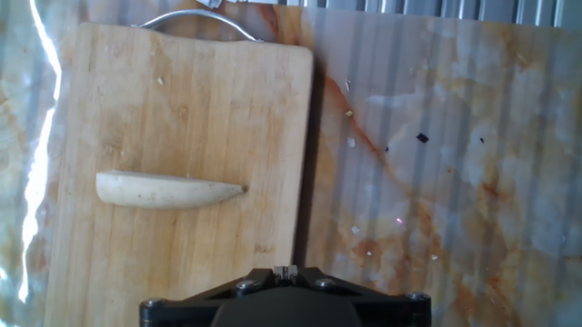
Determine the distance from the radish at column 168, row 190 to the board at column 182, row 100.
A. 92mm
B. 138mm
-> A. 92mm
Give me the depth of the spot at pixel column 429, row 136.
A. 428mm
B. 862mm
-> A. 428mm
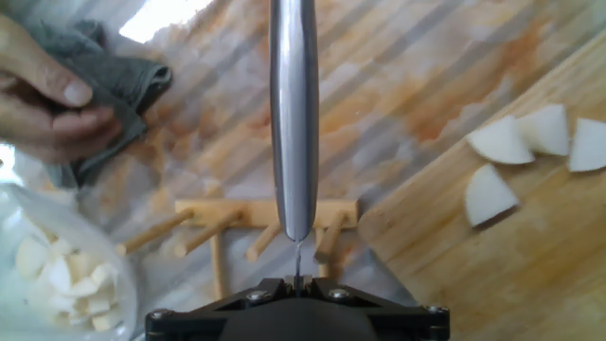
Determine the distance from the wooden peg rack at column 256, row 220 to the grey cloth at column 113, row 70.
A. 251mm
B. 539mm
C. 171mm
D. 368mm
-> C. 171mm
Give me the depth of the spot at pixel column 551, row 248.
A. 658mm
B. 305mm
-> B. 305mm
